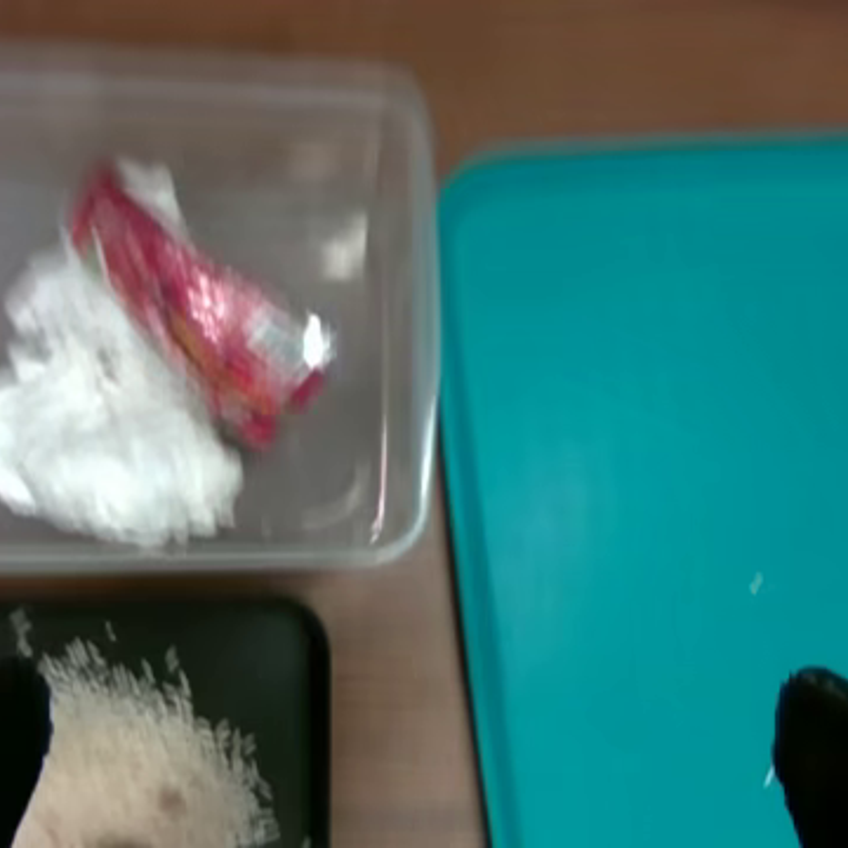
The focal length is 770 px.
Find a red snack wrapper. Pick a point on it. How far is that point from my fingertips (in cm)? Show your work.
Where the fingertips would meet: at (407, 698), depth ≈ 9.5 cm
Red snack wrapper: at (257, 352), depth ≈ 34.9 cm
Ahead = object depth - fingertip depth = 34.9 - 9.5 = 25.4 cm
Right of the fingertips ≈ -7.1 cm
Down from the fingertips ≈ -6.8 cm
Distance = √(ahead² + right² + down²) = √(25.4² + (-7.1)² + (-6.8)²) = 27.2 cm
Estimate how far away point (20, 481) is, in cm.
33.3
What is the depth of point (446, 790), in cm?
34.8
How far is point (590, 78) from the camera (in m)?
0.421
